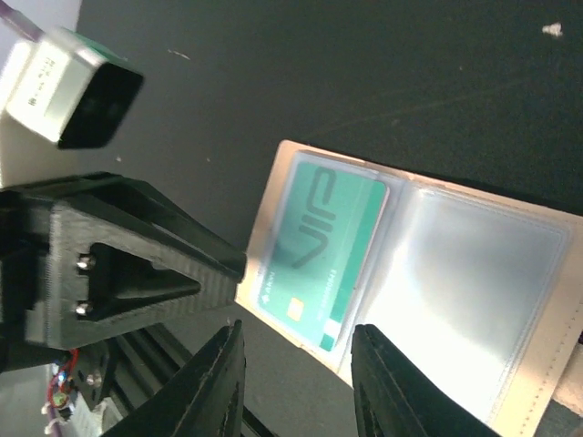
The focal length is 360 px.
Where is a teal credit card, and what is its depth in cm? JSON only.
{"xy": [331, 207], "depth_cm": 18.1}
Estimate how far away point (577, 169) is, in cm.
12.4
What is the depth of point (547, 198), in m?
0.129
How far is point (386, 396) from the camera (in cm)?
6.2
